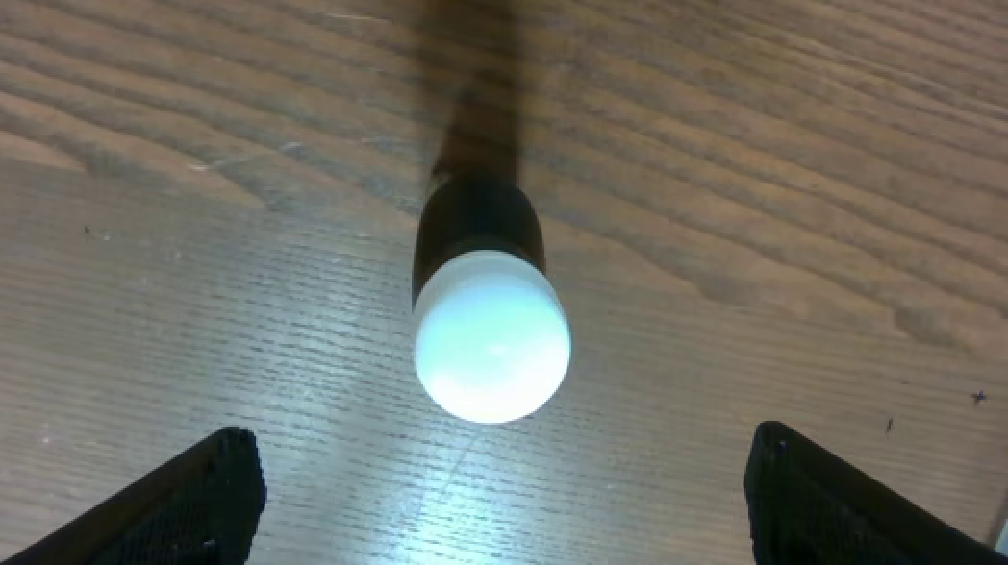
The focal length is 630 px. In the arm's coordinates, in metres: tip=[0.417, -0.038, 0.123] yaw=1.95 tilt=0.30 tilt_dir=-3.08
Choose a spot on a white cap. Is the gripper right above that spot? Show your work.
White cap: pixel (491, 318)
Going straight down, the gripper lands at: (471, 401)
Offset right in the picture ≈ 0.004 m
Offset up in the picture ≈ 0.016 m
Picture right, in the arm's axes = (cos(yaw), sin(yaw)) = (cos(1.95), sin(1.95)) = (-0.370, 0.929)
Picture up, in the arm's axes = (-sin(yaw), cos(yaw)) = (-0.929, -0.370)
Move = offset right · picture right + offset up · picture up = 0.004 · (-0.370, 0.929) + 0.016 · (-0.929, -0.370) = (-0.016, -0.002) m
New position = tip + move = (0.417, -0.038) + (-0.016, -0.002) = (0.401, -0.040) m
Distance to move = √((-0.016)² + (-0.002)²) = 0.016 m
Lined up (within 0.02 m)? 0.016 < 0.02, so yes
